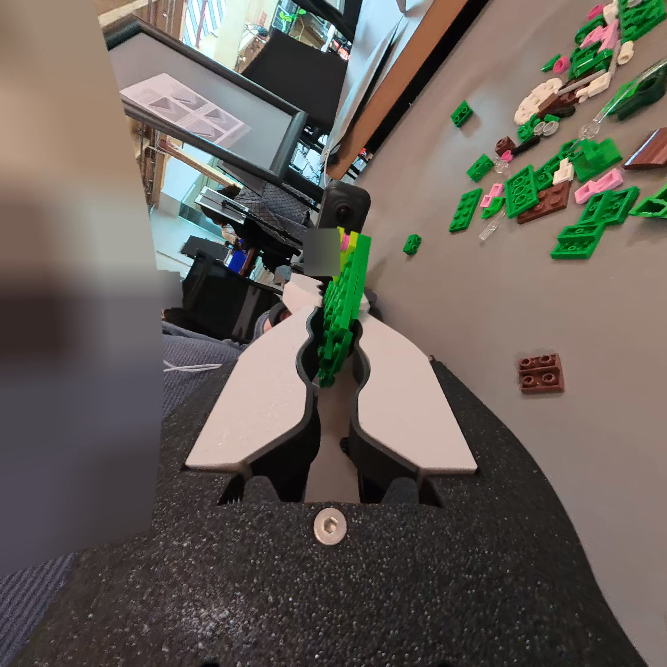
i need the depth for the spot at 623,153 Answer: Approx. 13.5 cm.
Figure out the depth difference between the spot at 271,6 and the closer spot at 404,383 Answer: Approx. 454.4 cm.
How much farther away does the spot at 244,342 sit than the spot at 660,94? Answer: Approx. 162.9 cm.
